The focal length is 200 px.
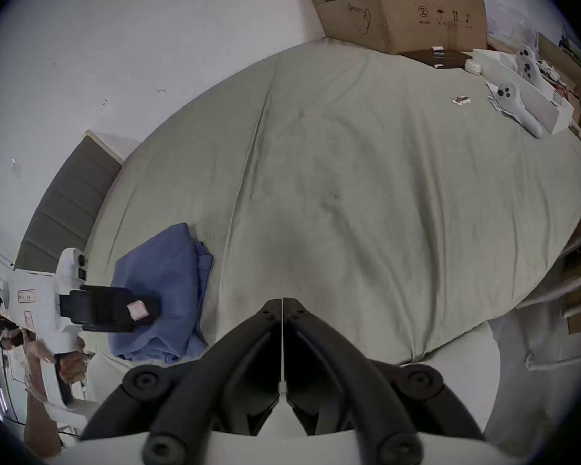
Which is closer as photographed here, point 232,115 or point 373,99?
point 373,99

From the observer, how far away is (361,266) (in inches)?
6.85

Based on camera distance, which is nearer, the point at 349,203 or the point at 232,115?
the point at 349,203

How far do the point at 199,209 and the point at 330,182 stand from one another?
0.212 metres

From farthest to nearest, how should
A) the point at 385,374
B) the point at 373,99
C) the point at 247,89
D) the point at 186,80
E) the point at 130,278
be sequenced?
the point at 186,80 → the point at 247,89 → the point at 373,99 → the point at 130,278 → the point at 385,374

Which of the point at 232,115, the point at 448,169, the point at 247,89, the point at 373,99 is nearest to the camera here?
the point at 448,169

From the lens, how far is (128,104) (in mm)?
702

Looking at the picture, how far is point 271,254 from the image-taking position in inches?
8.45

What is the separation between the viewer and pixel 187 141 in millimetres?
487

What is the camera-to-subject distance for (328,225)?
0.204m

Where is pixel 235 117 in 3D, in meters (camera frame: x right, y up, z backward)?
(-0.135, 0.285, -0.421)

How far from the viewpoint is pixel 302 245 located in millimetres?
205

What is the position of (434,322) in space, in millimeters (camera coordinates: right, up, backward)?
(124, -78, -128)

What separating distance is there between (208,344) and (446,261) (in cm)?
26.3

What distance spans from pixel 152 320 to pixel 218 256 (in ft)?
0.387

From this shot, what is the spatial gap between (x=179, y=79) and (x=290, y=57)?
24.32 inches

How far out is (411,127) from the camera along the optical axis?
22.0 centimetres

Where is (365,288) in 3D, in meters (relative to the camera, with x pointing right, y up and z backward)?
(0.067, -0.051, -0.164)

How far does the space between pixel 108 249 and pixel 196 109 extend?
0.639 m

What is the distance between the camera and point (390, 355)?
0.429 ft

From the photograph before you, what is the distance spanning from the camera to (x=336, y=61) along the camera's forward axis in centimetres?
40.9

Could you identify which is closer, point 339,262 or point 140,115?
point 339,262

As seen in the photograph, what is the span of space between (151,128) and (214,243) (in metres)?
1.179
